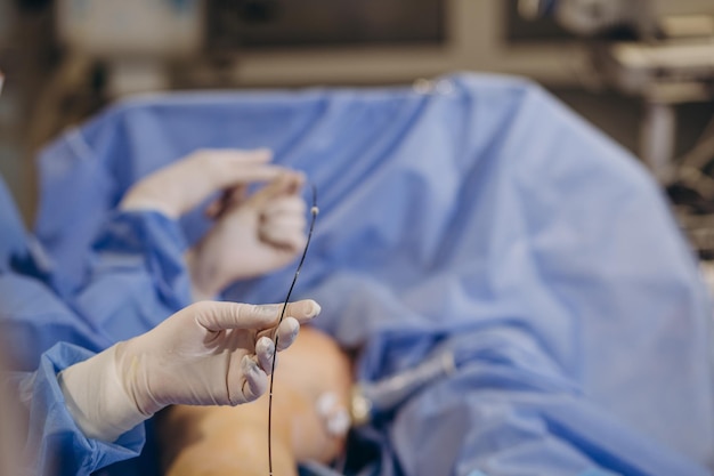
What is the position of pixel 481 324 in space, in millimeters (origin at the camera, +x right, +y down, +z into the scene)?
(145, 100, 1053)

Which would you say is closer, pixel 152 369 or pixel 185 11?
pixel 152 369

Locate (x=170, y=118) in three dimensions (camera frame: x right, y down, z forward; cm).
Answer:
(-26, -17, 129)

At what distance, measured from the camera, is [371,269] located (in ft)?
3.89

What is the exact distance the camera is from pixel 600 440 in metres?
0.82

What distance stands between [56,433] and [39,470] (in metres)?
0.02

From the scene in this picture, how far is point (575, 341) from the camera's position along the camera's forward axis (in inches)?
42.8

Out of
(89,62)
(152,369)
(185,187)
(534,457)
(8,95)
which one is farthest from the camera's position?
(89,62)

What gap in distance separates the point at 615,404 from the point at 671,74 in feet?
4.12

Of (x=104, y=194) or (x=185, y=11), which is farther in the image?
(x=185, y=11)

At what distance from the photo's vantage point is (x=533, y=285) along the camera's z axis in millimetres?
1116

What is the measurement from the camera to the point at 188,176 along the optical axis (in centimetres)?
102

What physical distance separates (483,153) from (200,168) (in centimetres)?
40

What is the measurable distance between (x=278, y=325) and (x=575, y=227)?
746 mm

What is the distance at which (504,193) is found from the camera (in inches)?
45.3

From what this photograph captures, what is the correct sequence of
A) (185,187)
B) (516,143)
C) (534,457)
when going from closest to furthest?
(534,457), (185,187), (516,143)

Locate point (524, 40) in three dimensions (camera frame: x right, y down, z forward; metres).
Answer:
(0.65, -0.76, 3.52)

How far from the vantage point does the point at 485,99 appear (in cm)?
126

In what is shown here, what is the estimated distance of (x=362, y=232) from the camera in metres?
1.18

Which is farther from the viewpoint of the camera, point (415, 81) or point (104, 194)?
point (415, 81)

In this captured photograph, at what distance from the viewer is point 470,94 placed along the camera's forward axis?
1269 millimetres

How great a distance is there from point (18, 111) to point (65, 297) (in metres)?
2.38

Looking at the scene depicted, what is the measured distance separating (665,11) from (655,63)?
12cm
